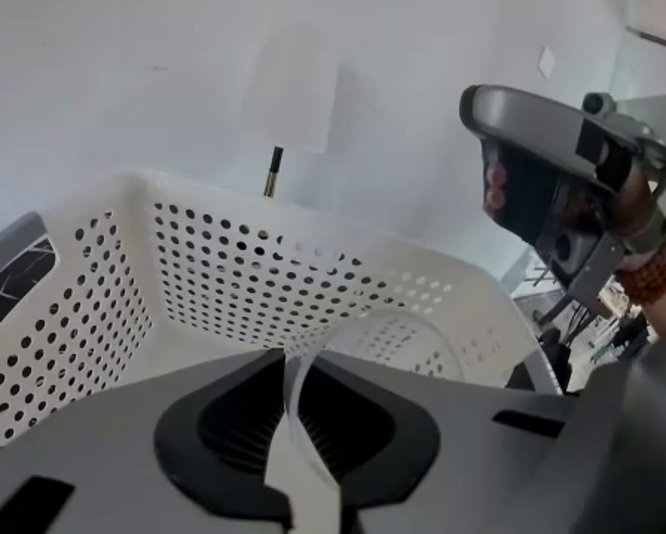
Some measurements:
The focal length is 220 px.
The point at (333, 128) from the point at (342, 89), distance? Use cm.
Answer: 8.6cm
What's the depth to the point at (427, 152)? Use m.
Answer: 0.568m
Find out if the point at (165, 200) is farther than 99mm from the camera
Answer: yes
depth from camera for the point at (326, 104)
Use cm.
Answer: 30.8cm
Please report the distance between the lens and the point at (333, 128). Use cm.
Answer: 44.5cm
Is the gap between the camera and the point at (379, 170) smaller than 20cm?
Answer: no
